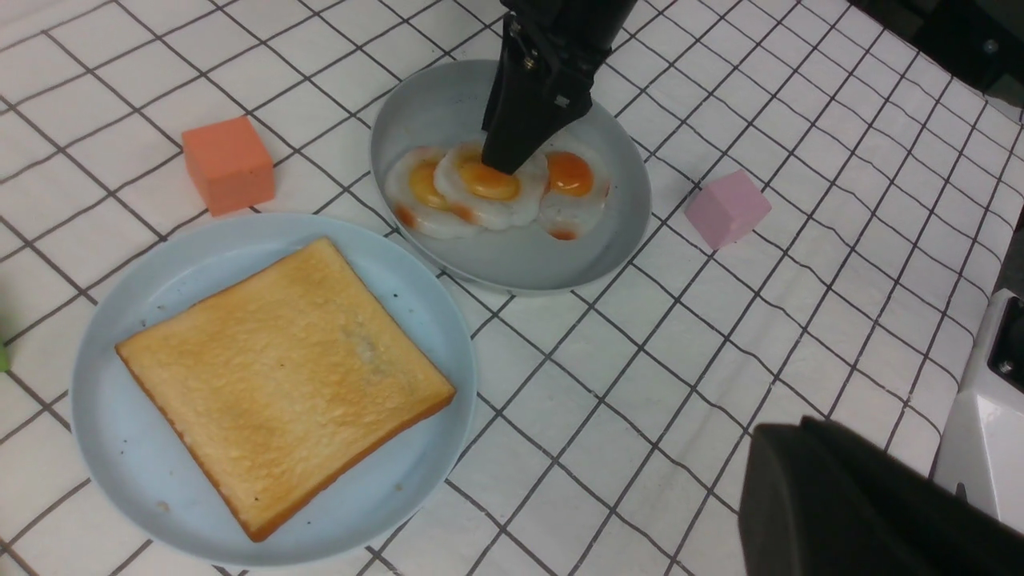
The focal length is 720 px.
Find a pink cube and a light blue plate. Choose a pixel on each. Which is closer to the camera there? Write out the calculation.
Pink cube: at (727, 207), depth ≈ 48.4 cm
Light blue plate: at (120, 448), depth ≈ 33.7 cm
Comparison: 33.7 < 48.4
Closer: light blue plate
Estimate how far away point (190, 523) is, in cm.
32.9
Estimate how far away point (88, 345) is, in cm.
34.7
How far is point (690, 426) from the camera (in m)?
0.429
